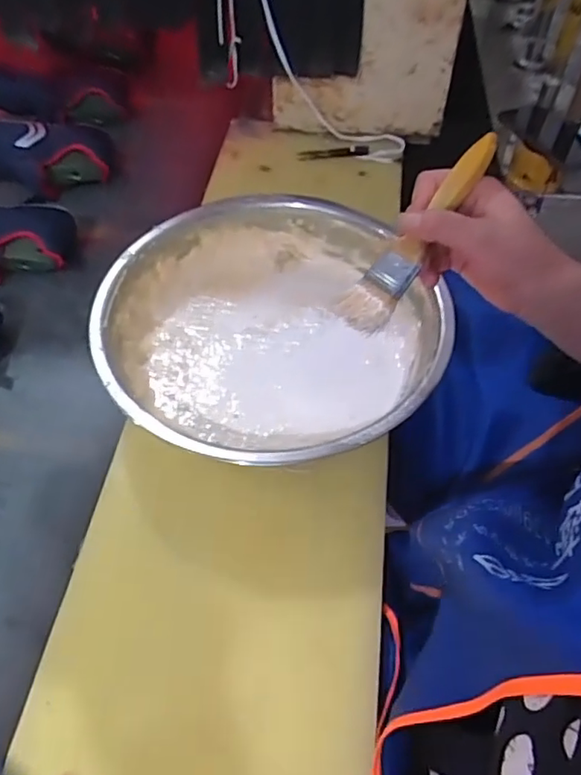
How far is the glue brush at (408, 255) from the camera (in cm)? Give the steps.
Edges: (496, 144), (346, 322)
Real span across the line of sight ≈ 16.2 cm
Apparent span = sqrt((496 - 346)^2 + (322 - 144)^2) = 233 px
Focal length ≈ 590 px
Distance = focal length * real span / apparent span = 590 * 16.2 / 233 = 41.0 cm
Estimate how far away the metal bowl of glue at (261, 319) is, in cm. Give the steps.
Edges: (88, 330), (454, 330)
Real span across the line of sight ≈ 36.9 cm
Apparent span = 454 - 88 = 366 px
Distance = focal length * real span / apparent span = 590 * 36.9 / 366 = 59.5 cm
